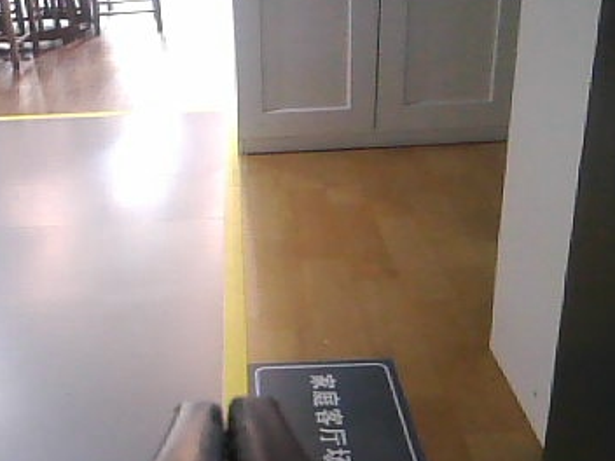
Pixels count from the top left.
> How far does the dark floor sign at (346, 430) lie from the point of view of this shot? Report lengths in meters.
1.598
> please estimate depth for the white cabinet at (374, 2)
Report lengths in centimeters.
284.1
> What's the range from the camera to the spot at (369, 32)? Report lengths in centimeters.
288.1
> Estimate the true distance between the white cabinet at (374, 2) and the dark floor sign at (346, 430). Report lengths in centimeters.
167.0
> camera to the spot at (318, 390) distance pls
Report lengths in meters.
1.717
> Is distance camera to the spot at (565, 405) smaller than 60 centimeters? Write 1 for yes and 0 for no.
0
